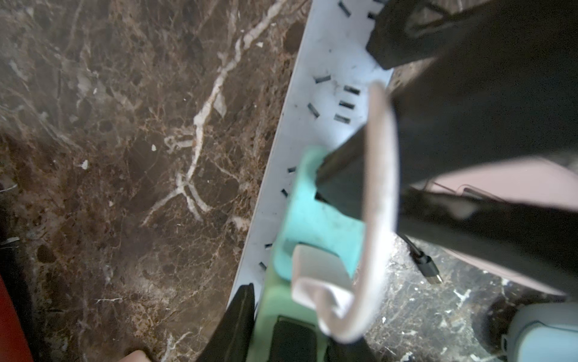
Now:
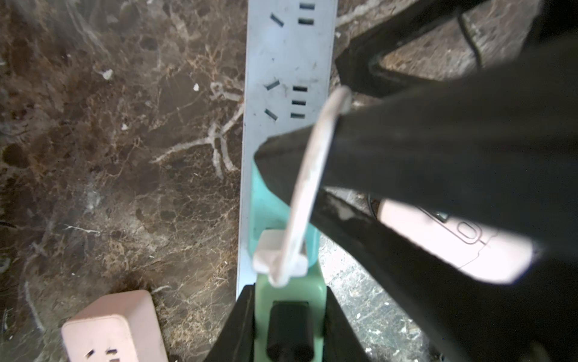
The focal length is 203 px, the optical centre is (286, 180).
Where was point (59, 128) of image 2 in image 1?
[66, 221]
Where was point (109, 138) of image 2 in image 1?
[103, 216]
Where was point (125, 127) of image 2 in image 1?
[111, 203]
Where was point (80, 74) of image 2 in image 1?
[66, 172]
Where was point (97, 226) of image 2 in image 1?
[118, 293]
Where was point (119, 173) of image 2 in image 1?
[119, 244]
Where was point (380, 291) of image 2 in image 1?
[400, 288]
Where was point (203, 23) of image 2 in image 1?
[140, 90]
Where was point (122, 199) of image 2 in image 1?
[129, 265]
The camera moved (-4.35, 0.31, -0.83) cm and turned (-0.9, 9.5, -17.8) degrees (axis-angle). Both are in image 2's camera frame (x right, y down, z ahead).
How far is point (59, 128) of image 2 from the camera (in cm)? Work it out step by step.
In image 1: (66, 221)
Lens distortion: small
Corrected for the turn = (66, 221) rotated by (0.9, -9.5, 17.8) degrees = (-26, 135)
Parallax in x = -26 - 59 = -85 px
Pixels from centre = -26 - 286 = -312 px
Depth = (focal length × move right - pixels from centre × move ahead) / parallax = (203 × (-4.35) - (-312) × (-0.83)) / (-85) = (-883.05 - 258.96) / (-85) = -1142.01 / (-85) = 13.4 cm
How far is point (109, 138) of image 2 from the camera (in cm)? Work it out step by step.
In image 1: (103, 216)
Lens distortion: small
Corrected for the turn = (103, 216) rotated by (0.9, -9.5, 17.8) degrees = (29, 145)
Parallax in x = 29 - 109 = -80 px
Pixels from centre = 29 - 286 = -257 px
Depth = (focal length × move right - pixels from centre × move ahead) / parallax = (203 × (-4.35) - (-257) × (-0.83)) / (-80) = (-883.05 - 213.31) / (-80) = -1096.36 / (-80) = 13.7 cm
